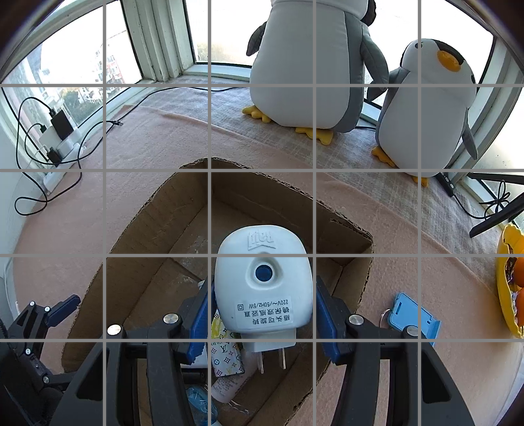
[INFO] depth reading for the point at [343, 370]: 13.7 cm
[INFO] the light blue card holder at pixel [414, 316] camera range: 14.7 cm
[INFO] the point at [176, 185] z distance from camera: 16.2 cm
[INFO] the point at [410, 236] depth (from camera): 19.3 cm
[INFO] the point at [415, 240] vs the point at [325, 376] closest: the point at [325, 376]
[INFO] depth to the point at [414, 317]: 14.7 cm
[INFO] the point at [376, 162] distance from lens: 24.6 cm
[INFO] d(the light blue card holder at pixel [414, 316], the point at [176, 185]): 26.2 cm
